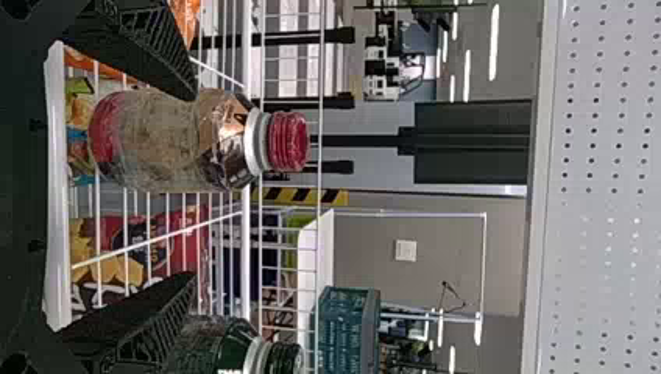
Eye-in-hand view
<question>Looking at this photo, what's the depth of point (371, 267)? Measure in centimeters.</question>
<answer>The camera is 210.3 centimeters from point (371, 267).</answer>
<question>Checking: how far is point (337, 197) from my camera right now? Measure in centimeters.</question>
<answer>About 210.6 centimeters.</answer>
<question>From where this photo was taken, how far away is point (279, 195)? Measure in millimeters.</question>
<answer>2212 millimeters or so.</answer>
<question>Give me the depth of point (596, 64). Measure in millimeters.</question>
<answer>That's 352 millimeters.</answer>
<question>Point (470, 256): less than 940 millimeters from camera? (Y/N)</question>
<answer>N.</answer>
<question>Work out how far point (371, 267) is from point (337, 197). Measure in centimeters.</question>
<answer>Straight line: 48.6 centimeters.</answer>
